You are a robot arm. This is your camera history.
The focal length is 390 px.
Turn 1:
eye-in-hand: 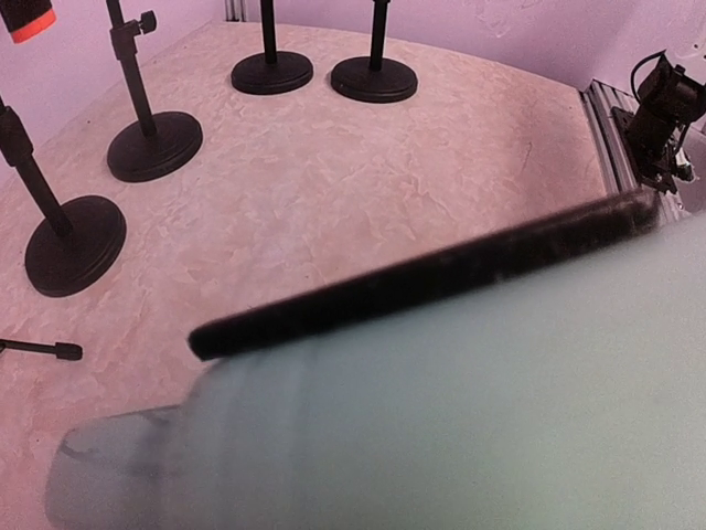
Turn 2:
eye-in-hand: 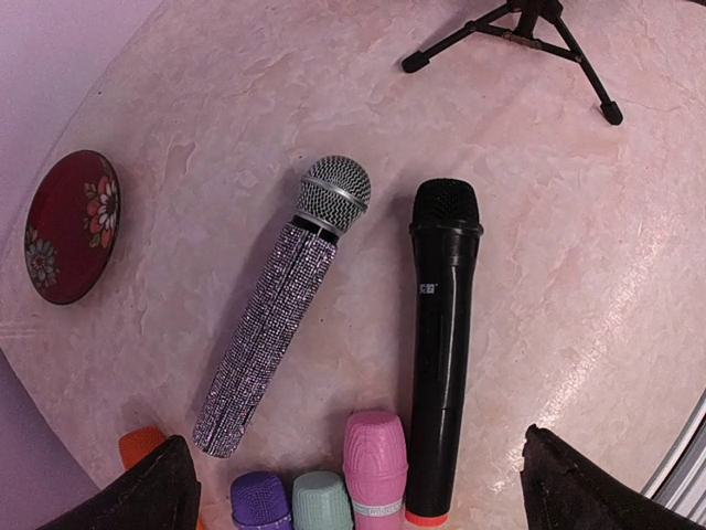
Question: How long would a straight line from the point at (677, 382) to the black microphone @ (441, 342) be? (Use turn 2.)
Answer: 22.2 cm.

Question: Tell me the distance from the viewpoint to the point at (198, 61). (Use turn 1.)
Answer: 52.2 cm.

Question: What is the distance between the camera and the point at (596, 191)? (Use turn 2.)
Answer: 26.7 cm.

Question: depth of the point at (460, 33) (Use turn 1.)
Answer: 61.4 cm.

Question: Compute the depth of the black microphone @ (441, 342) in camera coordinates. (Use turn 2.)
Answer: 23.7 cm.

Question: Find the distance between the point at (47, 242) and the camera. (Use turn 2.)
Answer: 33.3 cm.

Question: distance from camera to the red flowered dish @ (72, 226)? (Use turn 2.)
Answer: 32.9 cm.

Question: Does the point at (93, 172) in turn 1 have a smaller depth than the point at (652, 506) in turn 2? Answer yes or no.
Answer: No.

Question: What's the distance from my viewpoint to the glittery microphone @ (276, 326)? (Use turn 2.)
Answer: 25.4 cm.

